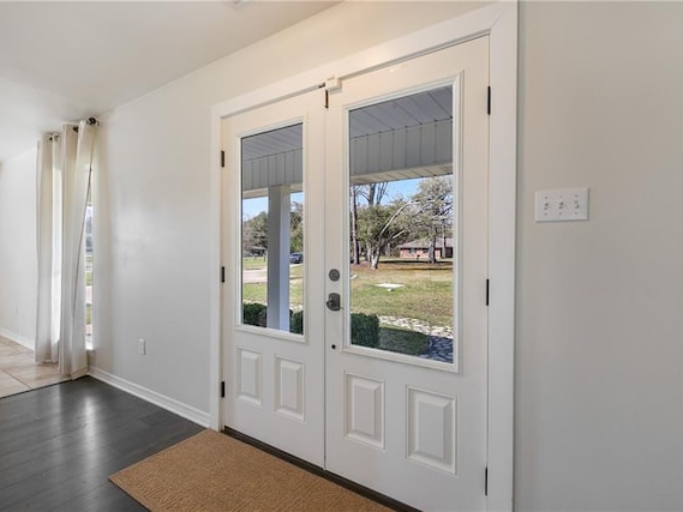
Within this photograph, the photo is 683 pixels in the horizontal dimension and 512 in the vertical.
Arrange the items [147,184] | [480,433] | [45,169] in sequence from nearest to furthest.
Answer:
[480,433] < [147,184] < [45,169]

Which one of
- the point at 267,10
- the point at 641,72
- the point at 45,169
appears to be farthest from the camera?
the point at 45,169

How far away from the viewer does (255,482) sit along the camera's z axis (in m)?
1.86

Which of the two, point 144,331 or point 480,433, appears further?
point 144,331

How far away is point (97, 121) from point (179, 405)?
2.82 metres

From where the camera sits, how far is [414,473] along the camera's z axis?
165 cm

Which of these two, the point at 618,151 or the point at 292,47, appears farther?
the point at 292,47

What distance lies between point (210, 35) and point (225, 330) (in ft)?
6.21

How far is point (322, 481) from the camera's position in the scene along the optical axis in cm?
185

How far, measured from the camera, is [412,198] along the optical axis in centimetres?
169

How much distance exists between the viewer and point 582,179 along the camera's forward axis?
1272mm

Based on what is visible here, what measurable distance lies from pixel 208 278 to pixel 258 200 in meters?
0.71

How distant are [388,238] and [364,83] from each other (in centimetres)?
82

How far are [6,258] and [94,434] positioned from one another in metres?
4.40

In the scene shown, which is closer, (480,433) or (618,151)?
(618,151)

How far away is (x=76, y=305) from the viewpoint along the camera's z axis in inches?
135

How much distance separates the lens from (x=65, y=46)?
2214mm

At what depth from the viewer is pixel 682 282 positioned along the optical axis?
1.12m

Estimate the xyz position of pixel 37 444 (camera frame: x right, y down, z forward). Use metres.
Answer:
(-1.96, 1.22, 2.26)

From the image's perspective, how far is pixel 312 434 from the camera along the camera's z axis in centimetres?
199

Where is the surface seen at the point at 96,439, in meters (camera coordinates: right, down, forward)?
(-1.62, 1.22, 2.31)

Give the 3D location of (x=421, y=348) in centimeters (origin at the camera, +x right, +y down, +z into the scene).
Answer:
(39, 45, 166)

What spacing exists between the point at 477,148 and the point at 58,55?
2.76m
